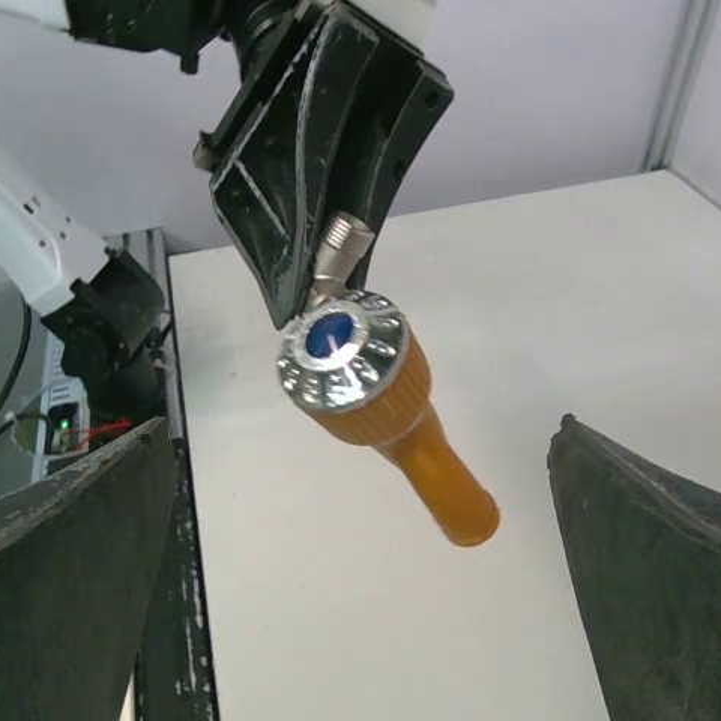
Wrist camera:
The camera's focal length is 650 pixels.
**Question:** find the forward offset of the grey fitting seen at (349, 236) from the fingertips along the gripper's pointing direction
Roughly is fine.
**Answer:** For the fingertips to be even with the grey fitting seen at (349, 236), the arm must advance 5 inches.

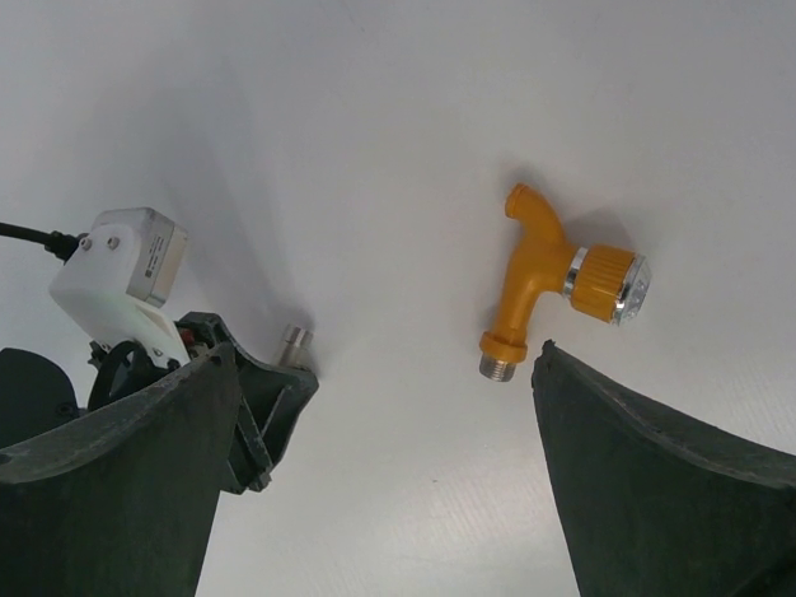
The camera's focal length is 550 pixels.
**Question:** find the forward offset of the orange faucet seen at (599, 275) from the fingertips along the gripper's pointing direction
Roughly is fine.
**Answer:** For the fingertips to be even with the orange faucet seen at (599, 275), the arm must advance 4 inches.

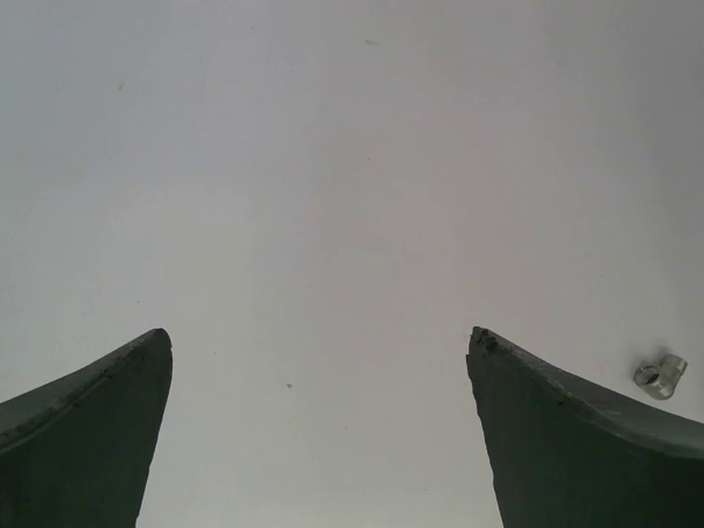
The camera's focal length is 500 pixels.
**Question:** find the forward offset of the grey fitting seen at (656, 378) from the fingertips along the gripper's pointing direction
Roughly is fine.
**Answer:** For the fingertips to be even with the grey fitting seen at (656, 378), the arm must advance 5 inches.

